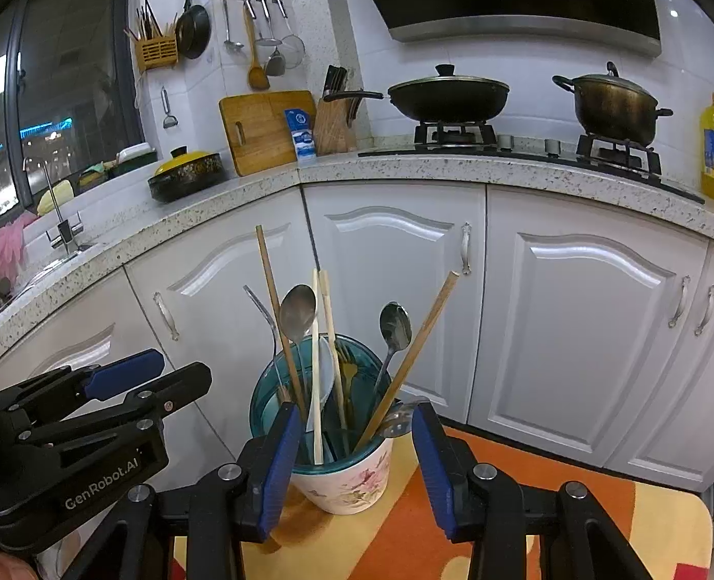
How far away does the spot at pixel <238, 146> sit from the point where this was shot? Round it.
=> Roughly 0.87 meters from the viewpoint.
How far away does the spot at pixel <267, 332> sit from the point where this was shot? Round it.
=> Roughly 0.76 meters from the viewpoint.
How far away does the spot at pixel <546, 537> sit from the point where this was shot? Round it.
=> Roughly 0.06 meters from the viewpoint.
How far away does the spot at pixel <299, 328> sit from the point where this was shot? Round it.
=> Roughly 0.27 meters from the viewpoint.
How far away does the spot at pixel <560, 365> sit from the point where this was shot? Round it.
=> Roughly 0.56 meters from the viewpoint.
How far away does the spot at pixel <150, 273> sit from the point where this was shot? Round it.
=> Roughly 0.49 meters from the viewpoint.
